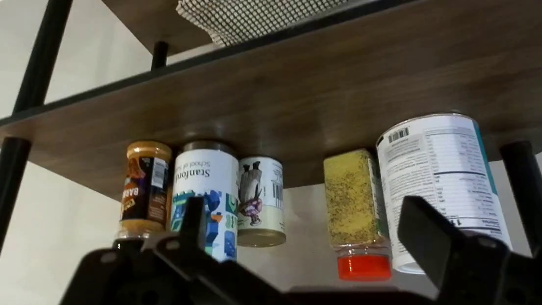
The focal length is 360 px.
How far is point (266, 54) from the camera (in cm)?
28.3
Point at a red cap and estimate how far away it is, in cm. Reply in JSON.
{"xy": [364, 267], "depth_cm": 37.8}
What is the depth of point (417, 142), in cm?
35.3
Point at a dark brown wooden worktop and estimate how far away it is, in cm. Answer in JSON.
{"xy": [275, 107], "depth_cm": 35.3}
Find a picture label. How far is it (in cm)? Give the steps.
Pixel: (261, 196)
Endpoints: (260, 156), (262, 247)
Apparent span = √((262 - 260)² + (247 - 156)²) = 91 px
Physical span ≈ 11.4 cm
Depth = focal length × physical span / apparent span = 360 × 11.4 / 91 = 45.1 cm
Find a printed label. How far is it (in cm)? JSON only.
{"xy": [441, 186], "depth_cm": 32.8}
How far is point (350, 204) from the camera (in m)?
0.405
